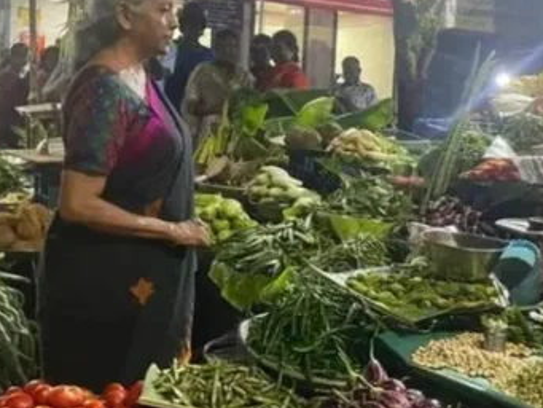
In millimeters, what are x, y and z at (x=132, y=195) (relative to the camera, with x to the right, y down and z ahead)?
(-445, -29, 3060)

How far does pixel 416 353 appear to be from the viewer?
9.40 feet

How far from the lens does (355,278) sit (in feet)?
11.6

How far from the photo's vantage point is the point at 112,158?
3.00 m

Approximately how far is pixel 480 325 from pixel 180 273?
3.36 feet

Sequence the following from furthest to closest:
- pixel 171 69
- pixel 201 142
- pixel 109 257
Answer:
pixel 171 69, pixel 201 142, pixel 109 257

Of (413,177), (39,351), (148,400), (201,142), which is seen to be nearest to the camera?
(148,400)

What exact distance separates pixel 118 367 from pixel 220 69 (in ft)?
15.3

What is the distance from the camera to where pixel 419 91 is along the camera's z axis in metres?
8.47

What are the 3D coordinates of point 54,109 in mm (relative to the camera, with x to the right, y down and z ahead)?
(-1722, -756, 7559)

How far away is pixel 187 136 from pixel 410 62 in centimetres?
538

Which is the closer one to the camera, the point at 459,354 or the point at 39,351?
the point at 459,354

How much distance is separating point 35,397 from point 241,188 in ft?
11.3

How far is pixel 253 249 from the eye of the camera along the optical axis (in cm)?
446

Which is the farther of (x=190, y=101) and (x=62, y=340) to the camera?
(x=190, y=101)

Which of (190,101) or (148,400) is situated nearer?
(148,400)

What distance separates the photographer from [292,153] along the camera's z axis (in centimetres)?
627

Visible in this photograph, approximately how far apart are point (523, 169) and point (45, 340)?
2.55 meters

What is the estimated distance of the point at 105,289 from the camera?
122 inches

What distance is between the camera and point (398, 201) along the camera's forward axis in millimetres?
5105

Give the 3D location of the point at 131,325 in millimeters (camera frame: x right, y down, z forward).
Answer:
(-460, 399, 3147)

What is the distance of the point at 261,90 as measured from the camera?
321 inches

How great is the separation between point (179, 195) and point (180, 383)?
26.3 inches
